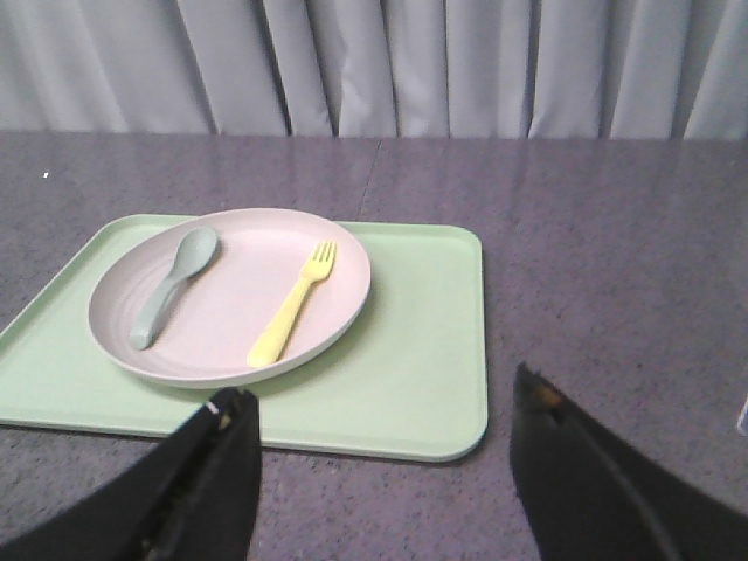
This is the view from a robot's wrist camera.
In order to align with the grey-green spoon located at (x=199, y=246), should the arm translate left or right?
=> Left.
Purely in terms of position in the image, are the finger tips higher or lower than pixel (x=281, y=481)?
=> Higher.
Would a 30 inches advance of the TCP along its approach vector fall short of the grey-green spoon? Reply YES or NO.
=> NO.
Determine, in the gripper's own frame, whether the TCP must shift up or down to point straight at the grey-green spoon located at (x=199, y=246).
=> Down.
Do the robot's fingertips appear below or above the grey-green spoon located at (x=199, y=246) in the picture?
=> Below.
